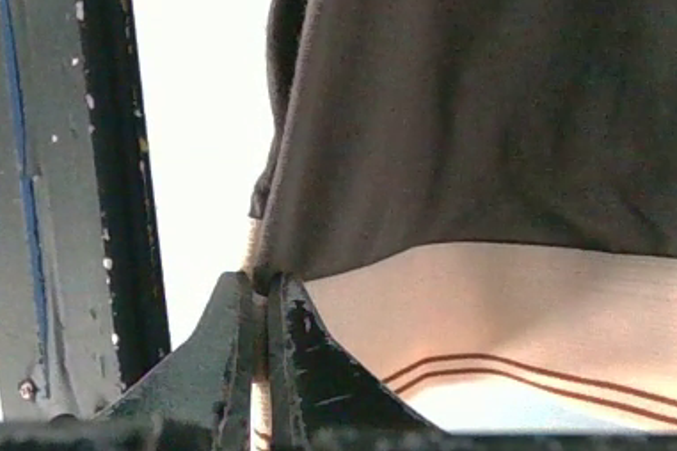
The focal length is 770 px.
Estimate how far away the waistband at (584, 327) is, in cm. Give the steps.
Physical span ≈ 3.9 cm
Opposite edges: (580, 416), (588, 252)
Span in pixels = √((588 - 580)² + (416 - 252)²) = 164 px
Depth = focal length · physical span / span in pixels = 770 · 3.9 / 164 = 18.3 cm
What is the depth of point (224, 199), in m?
0.26
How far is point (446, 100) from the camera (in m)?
0.18
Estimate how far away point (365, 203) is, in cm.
16.2
